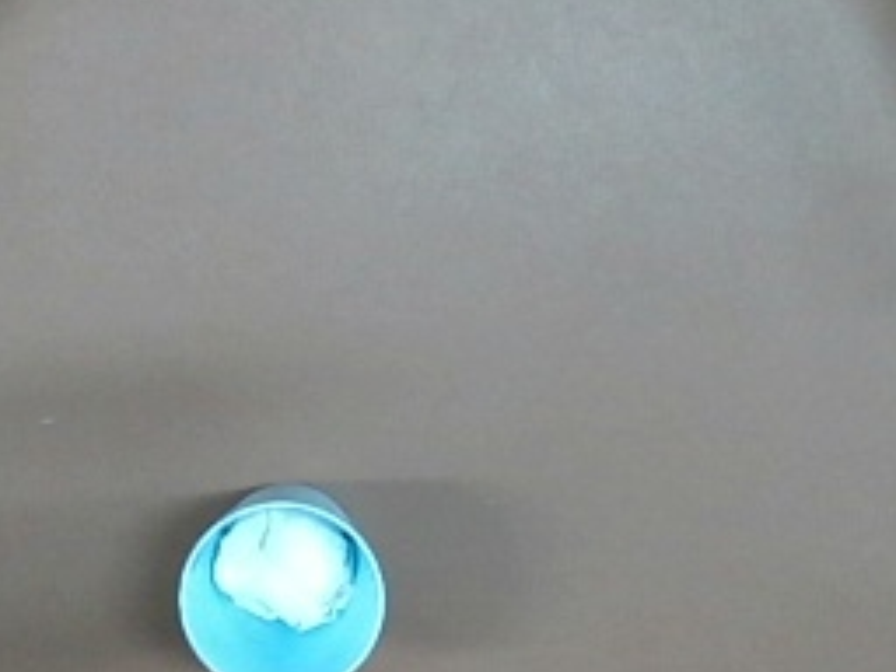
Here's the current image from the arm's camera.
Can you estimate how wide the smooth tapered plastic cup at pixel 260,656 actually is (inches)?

About 3.2 in across.

